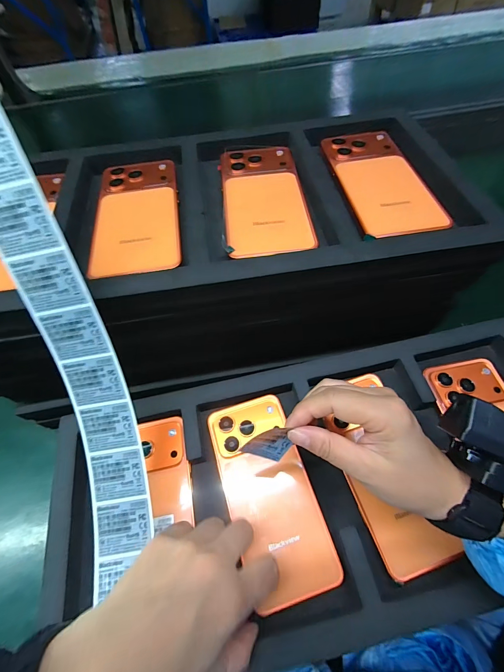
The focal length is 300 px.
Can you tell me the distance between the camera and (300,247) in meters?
0.25

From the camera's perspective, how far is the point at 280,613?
23.0 cm

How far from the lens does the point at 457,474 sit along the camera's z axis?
0.20 metres

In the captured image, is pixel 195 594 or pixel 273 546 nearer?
pixel 195 594

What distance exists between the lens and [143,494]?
0.23 metres

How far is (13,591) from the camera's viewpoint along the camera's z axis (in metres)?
0.31

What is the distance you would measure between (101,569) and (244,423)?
0.15m

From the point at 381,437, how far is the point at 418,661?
354 millimetres

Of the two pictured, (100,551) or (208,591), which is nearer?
(208,591)

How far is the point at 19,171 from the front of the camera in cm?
16.6

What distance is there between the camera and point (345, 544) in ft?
0.80

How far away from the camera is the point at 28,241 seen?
7.19 inches

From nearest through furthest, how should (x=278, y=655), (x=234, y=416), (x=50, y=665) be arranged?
1. (x=50, y=665)
2. (x=278, y=655)
3. (x=234, y=416)

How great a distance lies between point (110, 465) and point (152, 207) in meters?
0.23

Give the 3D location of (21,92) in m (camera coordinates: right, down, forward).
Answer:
(-0.682, -0.722, 0.901)

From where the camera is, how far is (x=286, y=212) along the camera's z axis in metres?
0.27

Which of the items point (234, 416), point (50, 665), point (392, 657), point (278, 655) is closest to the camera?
point (50, 665)

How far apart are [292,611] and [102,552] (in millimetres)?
149

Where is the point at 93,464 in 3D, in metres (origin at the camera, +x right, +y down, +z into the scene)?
(-0.121, 0.098, 0.232)

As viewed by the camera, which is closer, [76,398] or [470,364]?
[76,398]

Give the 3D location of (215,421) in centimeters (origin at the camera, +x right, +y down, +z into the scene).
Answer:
(-3.6, 8.5, 30.4)

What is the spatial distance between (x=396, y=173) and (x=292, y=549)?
35.5 cm

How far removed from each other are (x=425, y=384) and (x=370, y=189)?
0.649 ft
